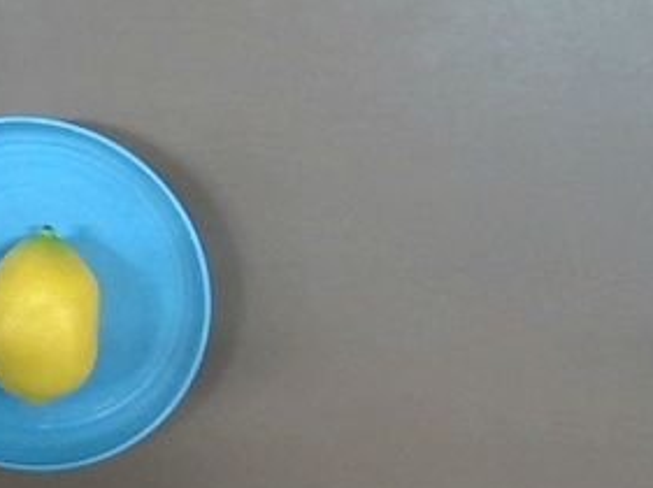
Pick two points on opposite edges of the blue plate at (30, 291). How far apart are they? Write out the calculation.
Physical size ≈ 19.7 cm
Edge pixels: (30, 117), (30, 468)
Size in the image = 468 − 117 = 351 px
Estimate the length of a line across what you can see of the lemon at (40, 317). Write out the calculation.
Physical size ≈ 8.9 cm
Edge pixels: (40, 231), (40, 403)
Size in the image = 403 − 231 = 172 px
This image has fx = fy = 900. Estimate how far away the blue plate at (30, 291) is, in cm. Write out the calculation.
Depth = focal length × physical size ÷ size in the image = 900 × 19.7 ÷ 351 = 50.5 cm
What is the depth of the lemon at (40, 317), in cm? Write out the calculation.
Depth = focal length × physical size ÷ size in the image = 900 × 8.9 ÷ 172 = 46.6 cm
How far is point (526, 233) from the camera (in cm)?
50.3
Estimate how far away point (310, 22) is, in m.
0.48
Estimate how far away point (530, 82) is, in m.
0.49
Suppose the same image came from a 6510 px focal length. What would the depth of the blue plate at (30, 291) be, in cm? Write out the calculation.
Depth = focal length × physical size ÷ size in the image = 6510 × 19.7 ÷ 351 = 365.4 cm
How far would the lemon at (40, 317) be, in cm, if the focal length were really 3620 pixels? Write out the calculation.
Depth = focal length × physical size ÷ size in the image = 3620 × 8.9 ÷ 172 = 187.3 cm
